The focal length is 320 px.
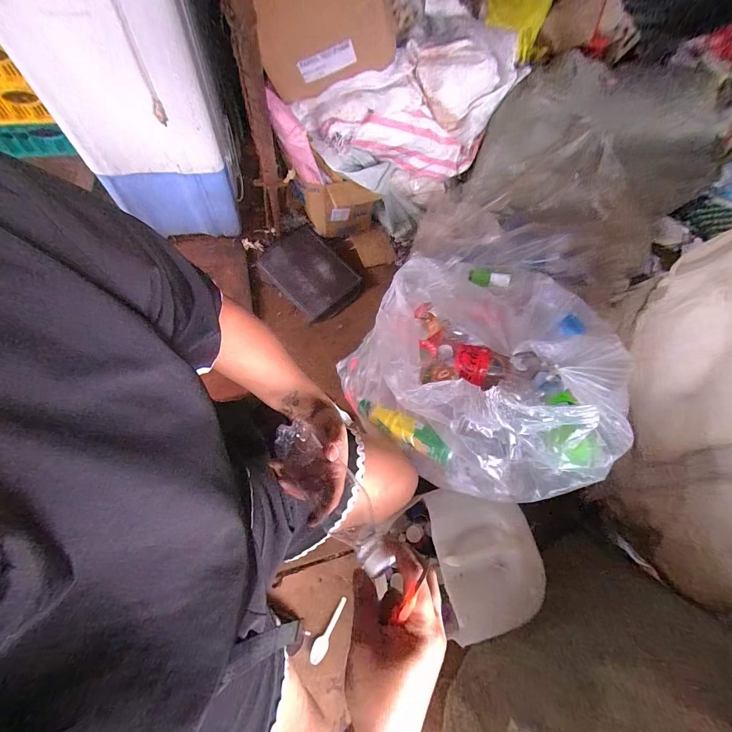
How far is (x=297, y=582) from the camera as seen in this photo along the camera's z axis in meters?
0.813

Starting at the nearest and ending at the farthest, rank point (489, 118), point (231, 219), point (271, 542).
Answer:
1. point (271, 542)
2. point (489, 118)
3. point (231, 219)

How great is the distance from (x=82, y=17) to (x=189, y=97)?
22.1cm

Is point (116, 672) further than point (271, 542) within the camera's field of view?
No

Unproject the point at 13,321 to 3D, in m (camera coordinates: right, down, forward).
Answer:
(-0.169, -0.021, 0.152)

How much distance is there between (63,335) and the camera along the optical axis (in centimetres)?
16.8

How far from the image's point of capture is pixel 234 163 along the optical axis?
3.973ft

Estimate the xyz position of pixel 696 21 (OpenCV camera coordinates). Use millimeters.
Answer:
(1243, -1295, 1195)

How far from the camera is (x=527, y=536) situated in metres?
0.558

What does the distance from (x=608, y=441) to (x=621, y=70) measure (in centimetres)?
145.6

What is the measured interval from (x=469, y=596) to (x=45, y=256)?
0.680 metres

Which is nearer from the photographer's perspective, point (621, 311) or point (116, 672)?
point (116, 672)

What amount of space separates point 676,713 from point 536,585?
0.178 m

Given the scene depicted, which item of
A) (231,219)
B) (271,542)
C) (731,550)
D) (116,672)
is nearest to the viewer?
(116,672)

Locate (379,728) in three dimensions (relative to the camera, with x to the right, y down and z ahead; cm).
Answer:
(0.8, 22.5, 19.7)

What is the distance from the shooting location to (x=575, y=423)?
38.6 cm

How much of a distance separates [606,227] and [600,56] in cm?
64.1

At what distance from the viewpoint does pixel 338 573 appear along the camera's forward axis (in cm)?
83.3

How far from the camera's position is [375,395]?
0.634 metres

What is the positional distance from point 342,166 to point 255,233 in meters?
0.469

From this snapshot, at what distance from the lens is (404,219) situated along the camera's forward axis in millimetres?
1339

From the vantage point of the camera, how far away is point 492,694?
0.437 meters

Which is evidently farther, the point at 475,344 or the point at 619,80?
the point at 619,80
